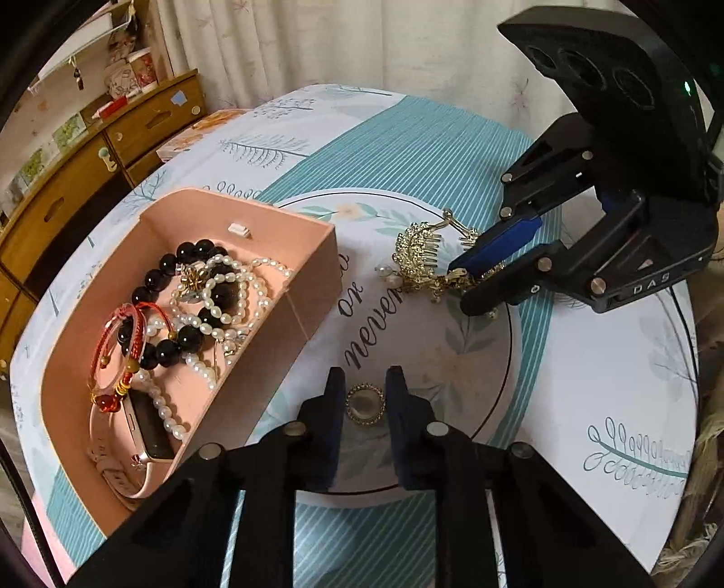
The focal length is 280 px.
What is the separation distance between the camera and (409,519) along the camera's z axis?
0.096 metres

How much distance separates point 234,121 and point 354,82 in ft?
0.969

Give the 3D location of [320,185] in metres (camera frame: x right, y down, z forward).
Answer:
(-0.032, -0.097, 0.206)

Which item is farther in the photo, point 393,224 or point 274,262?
point 393,224

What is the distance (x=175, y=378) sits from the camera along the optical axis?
0.416 ft

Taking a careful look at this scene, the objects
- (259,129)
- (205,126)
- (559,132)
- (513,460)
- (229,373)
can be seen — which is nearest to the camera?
(513,460)

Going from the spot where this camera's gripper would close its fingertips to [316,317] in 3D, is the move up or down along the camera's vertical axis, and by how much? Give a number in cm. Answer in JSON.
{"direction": "up", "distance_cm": 2.9}

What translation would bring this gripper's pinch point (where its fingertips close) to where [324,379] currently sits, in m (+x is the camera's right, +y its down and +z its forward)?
(-0.017, 0.000, 0.000)

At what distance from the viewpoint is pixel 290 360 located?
0.426ft

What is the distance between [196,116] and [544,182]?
3.234 ft

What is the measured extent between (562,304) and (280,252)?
7.10 inches

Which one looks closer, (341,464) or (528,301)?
(341,464)

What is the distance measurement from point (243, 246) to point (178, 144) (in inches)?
24.64

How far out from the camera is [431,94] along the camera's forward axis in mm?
352

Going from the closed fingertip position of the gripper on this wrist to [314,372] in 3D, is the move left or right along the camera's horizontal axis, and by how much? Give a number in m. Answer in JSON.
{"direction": "left", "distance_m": 0.022}

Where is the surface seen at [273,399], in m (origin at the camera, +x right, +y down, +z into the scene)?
(-0.042, 0.045, 0.126)

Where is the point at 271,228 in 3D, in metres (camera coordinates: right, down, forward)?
(-0.046, -0.040, 0.134)

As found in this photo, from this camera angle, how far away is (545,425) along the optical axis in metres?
0.113

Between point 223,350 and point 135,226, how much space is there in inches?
4.05

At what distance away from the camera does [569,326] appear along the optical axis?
140 millimetres

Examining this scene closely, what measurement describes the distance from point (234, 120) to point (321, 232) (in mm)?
342

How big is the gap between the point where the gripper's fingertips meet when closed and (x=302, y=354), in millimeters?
32

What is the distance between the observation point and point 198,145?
27.2 centimetres

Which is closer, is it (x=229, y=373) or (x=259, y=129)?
(x=229, y=373)

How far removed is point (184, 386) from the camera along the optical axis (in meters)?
0.125

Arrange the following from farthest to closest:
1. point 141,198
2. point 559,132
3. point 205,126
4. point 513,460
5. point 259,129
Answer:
point 205,126 → point 259,129 → point 141,198 → point 559,132 → point 513,460

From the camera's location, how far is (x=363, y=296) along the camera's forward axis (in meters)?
0.154
